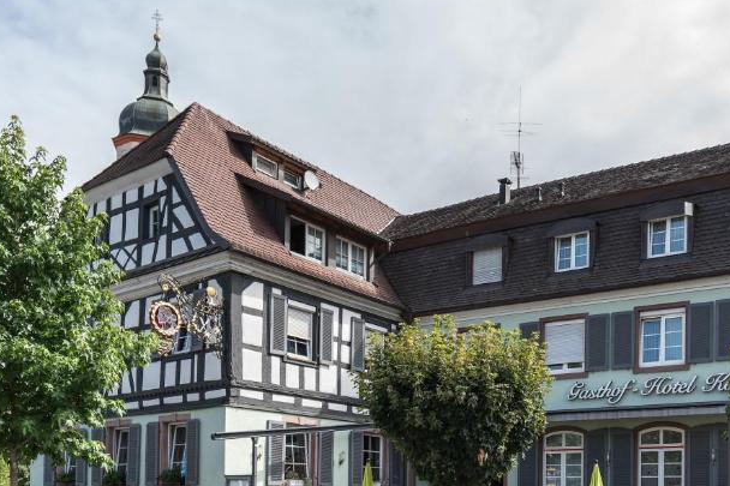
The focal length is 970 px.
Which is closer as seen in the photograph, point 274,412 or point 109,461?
point 109,461

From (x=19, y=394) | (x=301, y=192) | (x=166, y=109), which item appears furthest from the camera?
(x=166, y=109)

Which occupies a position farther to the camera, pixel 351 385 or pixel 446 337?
pixel 351 385

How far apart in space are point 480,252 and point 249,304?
7380mm

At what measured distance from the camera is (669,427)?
21395 mm

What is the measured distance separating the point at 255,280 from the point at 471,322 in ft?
22.0

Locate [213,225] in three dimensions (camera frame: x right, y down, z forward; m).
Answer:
(-3.26, -0.37, 21.13)

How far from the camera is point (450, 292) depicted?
25.8 metres

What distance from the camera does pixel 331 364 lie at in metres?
23.4

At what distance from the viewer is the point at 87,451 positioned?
14408 millimetres

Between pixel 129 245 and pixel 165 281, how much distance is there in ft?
9.63

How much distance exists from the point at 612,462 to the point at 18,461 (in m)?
13.4

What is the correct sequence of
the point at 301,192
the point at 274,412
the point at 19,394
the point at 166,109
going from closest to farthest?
the point at 19,394 < the point at 274,412 < the point at 301,192 < the point at 166,109

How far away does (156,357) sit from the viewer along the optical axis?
72.7 feet

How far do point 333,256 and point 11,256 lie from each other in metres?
11.7

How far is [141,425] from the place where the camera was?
22494 millimetres

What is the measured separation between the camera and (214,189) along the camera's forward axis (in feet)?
74.0

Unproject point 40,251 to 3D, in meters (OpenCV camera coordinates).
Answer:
(-4.63, 0.13, 14.14)

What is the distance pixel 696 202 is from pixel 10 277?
1515cm

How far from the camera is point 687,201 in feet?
73.0

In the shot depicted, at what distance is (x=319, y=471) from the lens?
21976mm

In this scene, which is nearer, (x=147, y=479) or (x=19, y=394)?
(x=19, y=394)

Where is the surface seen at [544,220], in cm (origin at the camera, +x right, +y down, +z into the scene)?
(462, -59, 2469)
